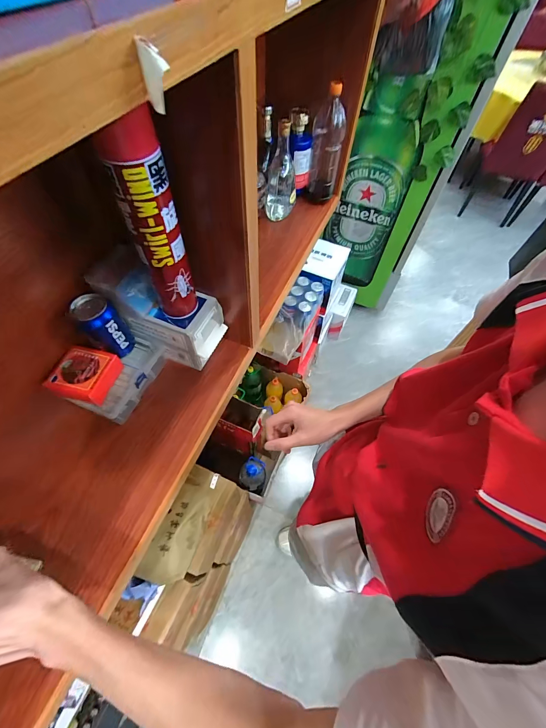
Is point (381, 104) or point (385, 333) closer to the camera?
point (381, 104)

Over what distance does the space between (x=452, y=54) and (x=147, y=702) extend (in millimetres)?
1681

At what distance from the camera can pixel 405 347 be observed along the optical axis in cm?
194.9

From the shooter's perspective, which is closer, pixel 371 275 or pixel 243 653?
pixel 243 653

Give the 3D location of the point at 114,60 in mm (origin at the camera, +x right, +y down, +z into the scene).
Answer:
(-86, -165, 161)

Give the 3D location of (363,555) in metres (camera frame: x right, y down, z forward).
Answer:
(0.134, 0.282, 0.437)

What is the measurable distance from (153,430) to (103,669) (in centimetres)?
31.7

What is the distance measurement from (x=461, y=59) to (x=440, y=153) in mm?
271

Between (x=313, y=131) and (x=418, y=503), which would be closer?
(x=418, y=503)

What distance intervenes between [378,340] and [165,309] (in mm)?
1669

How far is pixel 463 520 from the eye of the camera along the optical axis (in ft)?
0.748

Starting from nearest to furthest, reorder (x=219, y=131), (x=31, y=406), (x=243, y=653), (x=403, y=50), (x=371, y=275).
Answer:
(x=219, y=131)
(x=31, y=406)
(x=403, y=50)
(x=243, y=653)
(x=371, y=275)

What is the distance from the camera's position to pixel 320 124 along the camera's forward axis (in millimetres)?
802

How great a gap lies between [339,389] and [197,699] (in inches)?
60.45

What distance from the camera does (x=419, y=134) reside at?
117.2cm

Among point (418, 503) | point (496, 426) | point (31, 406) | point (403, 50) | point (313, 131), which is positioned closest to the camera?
point (496, 426)

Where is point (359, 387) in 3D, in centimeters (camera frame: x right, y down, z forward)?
(51.0, 13.9, 176.0)

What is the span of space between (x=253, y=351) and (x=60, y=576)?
46.7 cm

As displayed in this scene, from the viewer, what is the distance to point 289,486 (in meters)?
1.462

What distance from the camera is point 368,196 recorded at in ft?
4.861

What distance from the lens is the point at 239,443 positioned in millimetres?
1253

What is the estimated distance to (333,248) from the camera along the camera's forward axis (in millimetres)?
1356

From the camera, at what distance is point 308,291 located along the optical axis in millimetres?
1263
